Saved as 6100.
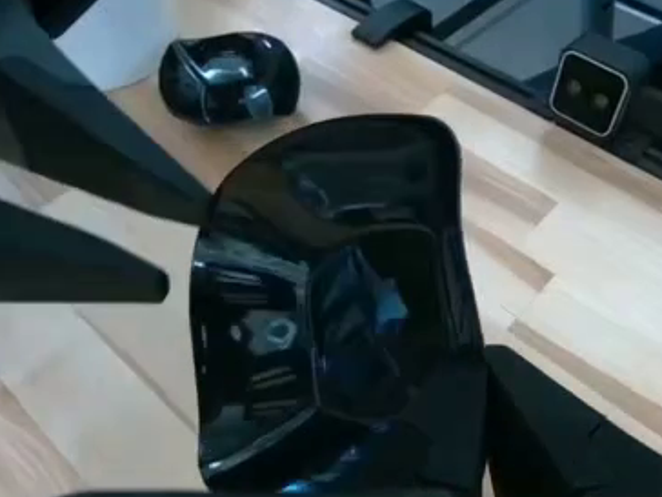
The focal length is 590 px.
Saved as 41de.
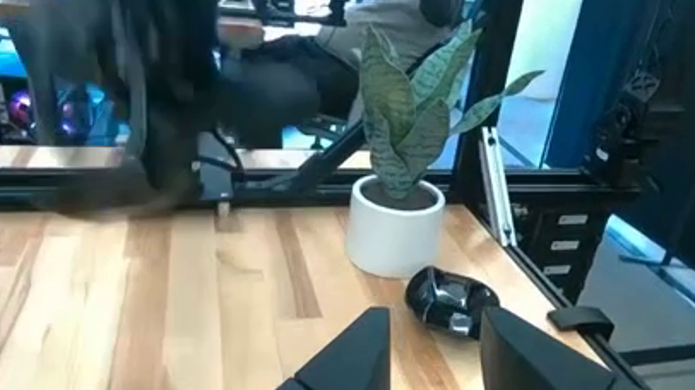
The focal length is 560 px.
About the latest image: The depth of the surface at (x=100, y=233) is 58 centimeters.
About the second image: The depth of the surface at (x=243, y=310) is 49 centimeters.
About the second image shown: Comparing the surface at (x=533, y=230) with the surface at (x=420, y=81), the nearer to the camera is the surface at (x=420, y=81).
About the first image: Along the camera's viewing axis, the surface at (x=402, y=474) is 6 centimeters out.
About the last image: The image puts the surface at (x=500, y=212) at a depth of 66 centimeters.
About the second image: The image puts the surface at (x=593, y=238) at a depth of 79 centimeters.
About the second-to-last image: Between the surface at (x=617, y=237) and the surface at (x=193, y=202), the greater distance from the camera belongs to the surface at (x=617, y=237).
